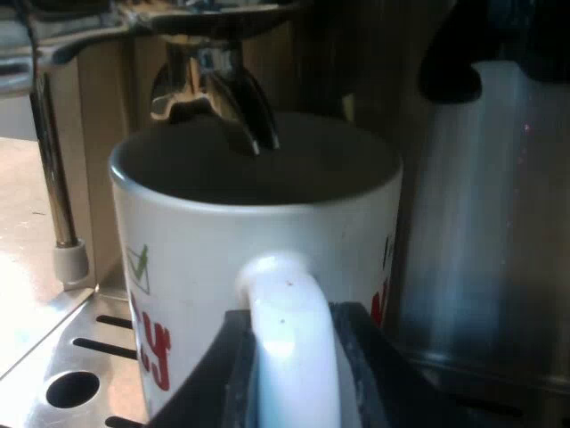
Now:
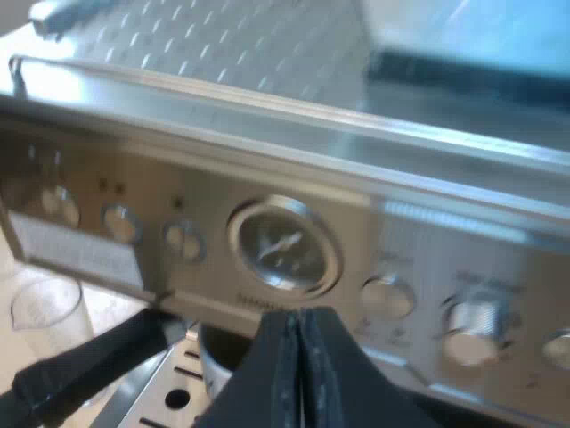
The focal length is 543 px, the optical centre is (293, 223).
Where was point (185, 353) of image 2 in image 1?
[100, 318]
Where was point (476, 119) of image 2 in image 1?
out of view
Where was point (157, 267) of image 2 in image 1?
out of view
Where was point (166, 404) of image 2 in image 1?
[49, 402]
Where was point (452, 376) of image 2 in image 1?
out of view
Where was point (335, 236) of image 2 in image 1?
out of view
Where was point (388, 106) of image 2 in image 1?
out of view
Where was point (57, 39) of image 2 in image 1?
out of view
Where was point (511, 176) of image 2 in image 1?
out of view
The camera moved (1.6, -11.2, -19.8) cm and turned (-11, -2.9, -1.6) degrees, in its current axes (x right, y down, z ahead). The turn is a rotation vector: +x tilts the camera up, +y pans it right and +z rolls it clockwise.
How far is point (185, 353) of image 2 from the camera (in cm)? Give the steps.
Same point in image 1: (100, 318)
Lens distortion: small
Without the rotation = (100, 318) rotated by (11, 2.9, 1.6) degrees = (132, 207)
Shift in y = 207 - 353 = -146 px
Pixels from centre = 207 - 223 = -16 px
Depth = (focal length * move down - pixels from centre * move ahead) / shift = (543 * (-11.2) - (-16) * (-19.8)) / (-146) = (-6081.6 - 316.8) / (-146) = -6398.4 / (-146) = 43.8 cm
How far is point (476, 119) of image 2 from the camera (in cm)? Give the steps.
Same point in image 1: out of view, so can't triangulate
Estimated depth: about 19.5 cm
